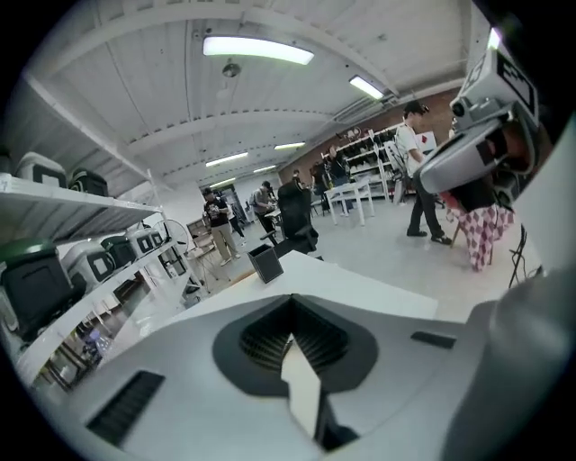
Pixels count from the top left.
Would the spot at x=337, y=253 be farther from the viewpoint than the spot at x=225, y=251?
no
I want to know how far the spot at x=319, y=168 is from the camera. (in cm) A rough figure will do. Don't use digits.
three hundred ninety-one centimetres
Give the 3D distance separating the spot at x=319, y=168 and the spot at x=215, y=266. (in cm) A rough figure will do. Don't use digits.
three hundred ninety-five centimetres
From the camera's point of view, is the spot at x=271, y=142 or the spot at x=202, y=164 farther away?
the spot at x=271, y=142
